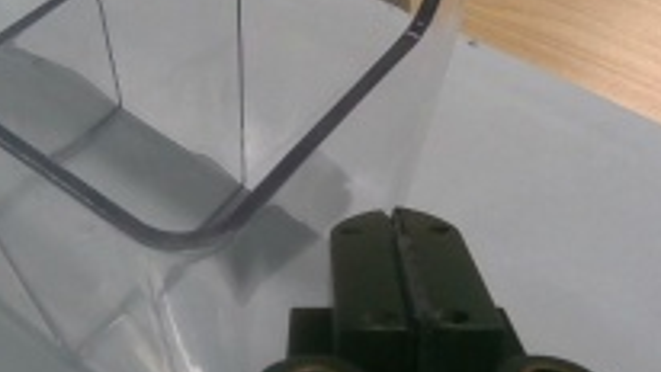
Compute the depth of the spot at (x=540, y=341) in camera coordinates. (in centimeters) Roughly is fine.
16 cm.
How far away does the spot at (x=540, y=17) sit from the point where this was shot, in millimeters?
259 mm.
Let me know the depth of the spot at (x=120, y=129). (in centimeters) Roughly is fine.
19 cm.
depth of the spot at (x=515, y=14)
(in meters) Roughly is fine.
0.26 m.
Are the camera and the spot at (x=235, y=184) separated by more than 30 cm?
No.
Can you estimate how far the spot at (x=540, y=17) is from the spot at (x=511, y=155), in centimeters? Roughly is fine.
9 cm.
